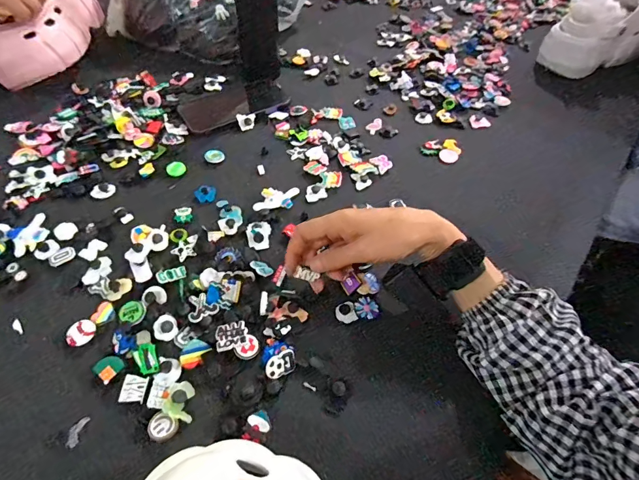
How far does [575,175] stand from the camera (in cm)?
87.5

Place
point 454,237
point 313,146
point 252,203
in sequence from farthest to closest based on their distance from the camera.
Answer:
point 313,146
point 252,203
point 454,237

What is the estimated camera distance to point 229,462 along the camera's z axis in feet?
0.859

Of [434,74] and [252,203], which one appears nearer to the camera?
[252,203]

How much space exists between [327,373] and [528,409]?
0.173 meters

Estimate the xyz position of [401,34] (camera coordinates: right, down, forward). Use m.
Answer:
(0.162, -0.405, 0.773)

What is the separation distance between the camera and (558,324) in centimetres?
34.4

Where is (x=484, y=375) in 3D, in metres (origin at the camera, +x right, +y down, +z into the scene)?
(0.151, 0.123, 0.358)

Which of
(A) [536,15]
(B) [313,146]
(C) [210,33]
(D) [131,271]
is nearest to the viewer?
(D) [131,271]

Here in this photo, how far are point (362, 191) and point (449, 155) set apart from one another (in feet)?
0.484

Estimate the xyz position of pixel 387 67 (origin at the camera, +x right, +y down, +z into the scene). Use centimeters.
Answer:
(12.1, -30.5, 69.5)

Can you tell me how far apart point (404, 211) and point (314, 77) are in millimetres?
409

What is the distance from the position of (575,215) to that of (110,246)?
37.93 inches

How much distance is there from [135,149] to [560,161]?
87.2cm

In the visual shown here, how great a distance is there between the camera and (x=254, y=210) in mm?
476

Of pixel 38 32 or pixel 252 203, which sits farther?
pixel 38 32

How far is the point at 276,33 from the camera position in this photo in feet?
2.041

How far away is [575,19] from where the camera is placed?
0.643 m

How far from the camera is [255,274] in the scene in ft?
1.373

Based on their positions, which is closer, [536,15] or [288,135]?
[288,135]

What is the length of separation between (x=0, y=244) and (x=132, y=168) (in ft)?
0.548

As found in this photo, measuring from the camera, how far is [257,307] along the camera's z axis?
39.5 centimetres

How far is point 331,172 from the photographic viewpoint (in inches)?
20.57
